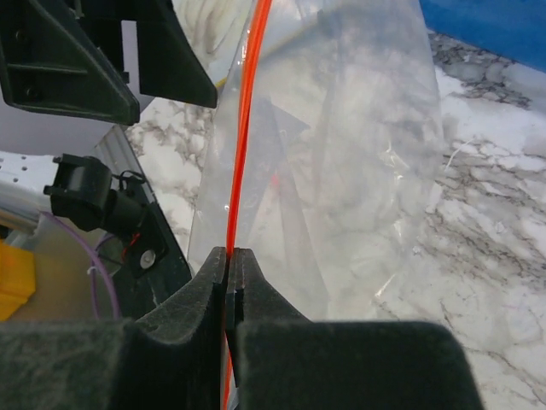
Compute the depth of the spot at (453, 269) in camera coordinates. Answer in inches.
I'd estimate 12.7 inches.
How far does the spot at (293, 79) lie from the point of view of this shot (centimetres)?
It's 53.1 centimetres away.
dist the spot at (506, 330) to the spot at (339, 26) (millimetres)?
It's about 427 millimetres.
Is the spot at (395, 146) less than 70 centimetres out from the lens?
yes
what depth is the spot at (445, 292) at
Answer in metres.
Roughly 0.320 metres from the viewpoint.
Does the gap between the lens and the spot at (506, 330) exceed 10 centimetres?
yes
